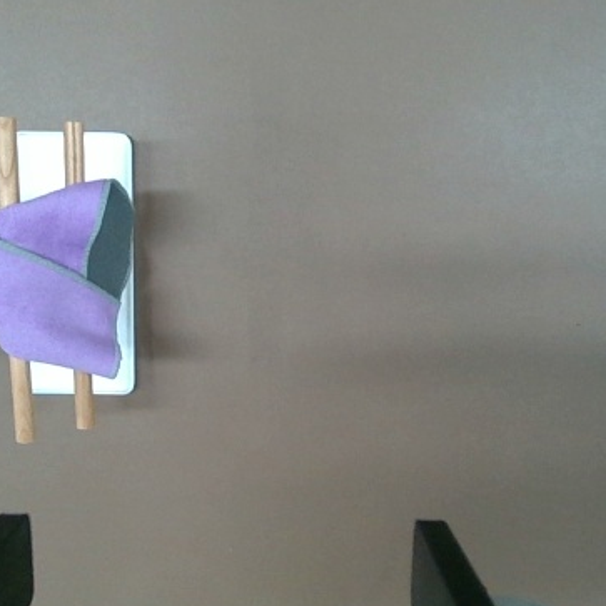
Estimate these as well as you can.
- How much farther forward along the approach axis is the towel located at (47, 269) than the fingertips (centimeters)?
= 31.0
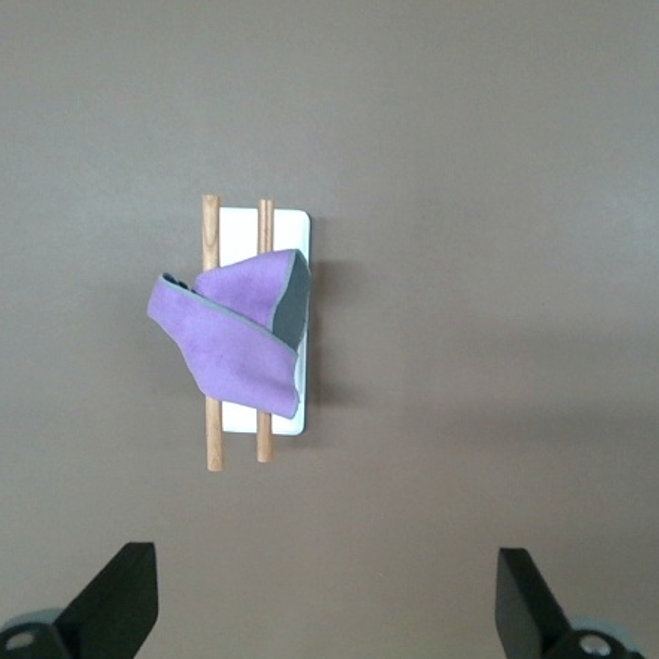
- How much farther forward along the approach axis is the towel located at (236, 325) than the fingertips (centimeters)?
= 33.5
